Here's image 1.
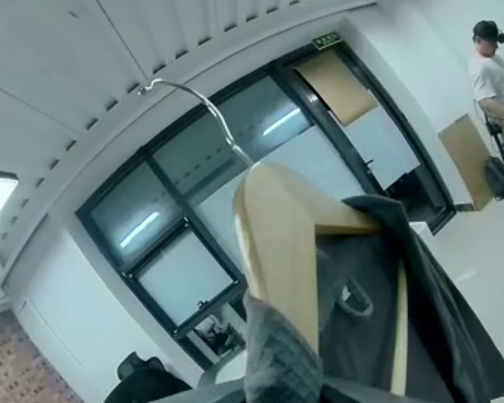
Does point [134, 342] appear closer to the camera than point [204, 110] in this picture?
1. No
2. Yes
2. Yes
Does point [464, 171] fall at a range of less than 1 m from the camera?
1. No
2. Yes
1. No
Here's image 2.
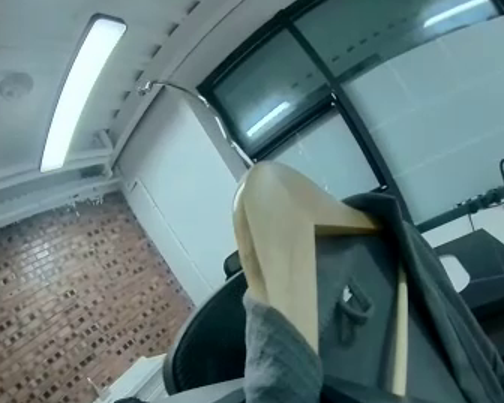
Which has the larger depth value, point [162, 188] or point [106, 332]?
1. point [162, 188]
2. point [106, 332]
1. point [162, 188]
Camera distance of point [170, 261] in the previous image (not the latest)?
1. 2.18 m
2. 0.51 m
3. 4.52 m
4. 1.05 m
1. 2.18 m
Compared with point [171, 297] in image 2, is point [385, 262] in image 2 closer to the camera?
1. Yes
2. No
1. Yes
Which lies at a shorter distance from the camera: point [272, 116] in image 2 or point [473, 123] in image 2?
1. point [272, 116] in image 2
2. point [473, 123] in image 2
2. point [473, 123] in image 2
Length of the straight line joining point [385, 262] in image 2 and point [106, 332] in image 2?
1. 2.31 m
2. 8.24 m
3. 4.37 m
1. 2.31 m
